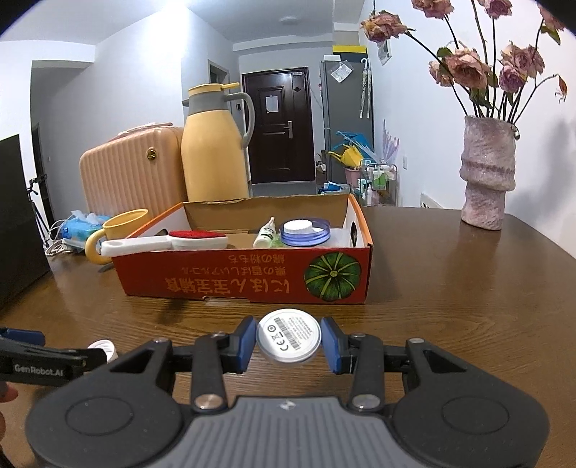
Which is closer to the camera if you compare the spot at pixel (368, 54) and the spot at pixel (224, 59)? Use a full sentence.
Answer: Between the spot at pixel (368, 54) and the spot at pixel (224, 59), the one that comes first in depth is the spot at pixel (368, 54).
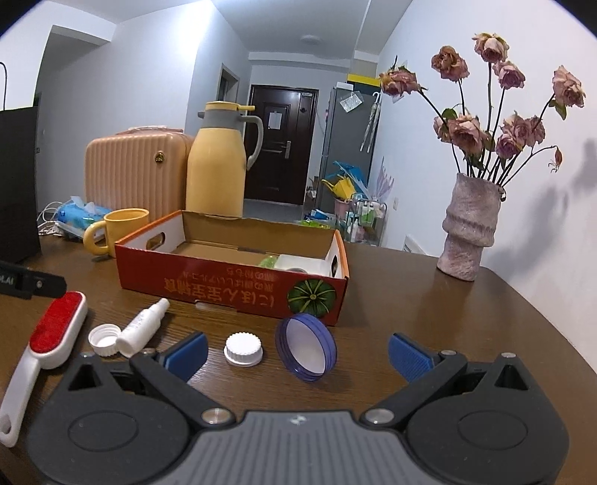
Which is closer to the camera if you compare the spot at pixel (351, 124) and the spot at pixel (441, 293)? Use a full sentence.
Answer: Between the spot at pixel (351, 124) and the spot at pixel (441, 293), the one that comes first in depth is the spot at pixel (441, 293).
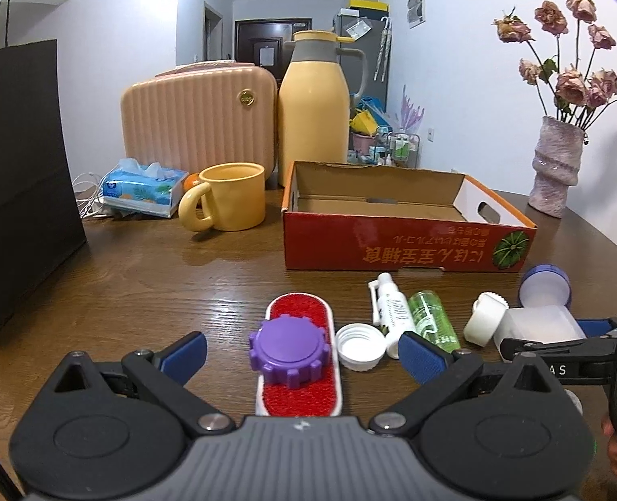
Which is closer to the camera if you compare the spot at pixel (442, 188) and the spot at pixel (313, 15)? Use a full sentence.
Answer: Between the spot at pixel (442, 188) and the spot at pixel (313, 15), the one that comes first in depth is the spot at pixel (442, 188).
